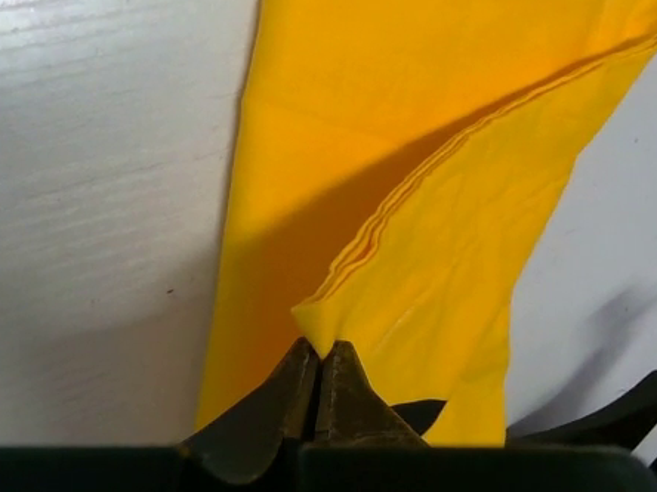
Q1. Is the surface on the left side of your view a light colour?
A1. Yes

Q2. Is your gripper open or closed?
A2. Closed

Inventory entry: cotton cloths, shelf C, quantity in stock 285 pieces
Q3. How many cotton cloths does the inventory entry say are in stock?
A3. 285 pieces

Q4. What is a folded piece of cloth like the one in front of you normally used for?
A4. Wiping or covering things

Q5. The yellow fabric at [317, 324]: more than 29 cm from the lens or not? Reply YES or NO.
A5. NO.

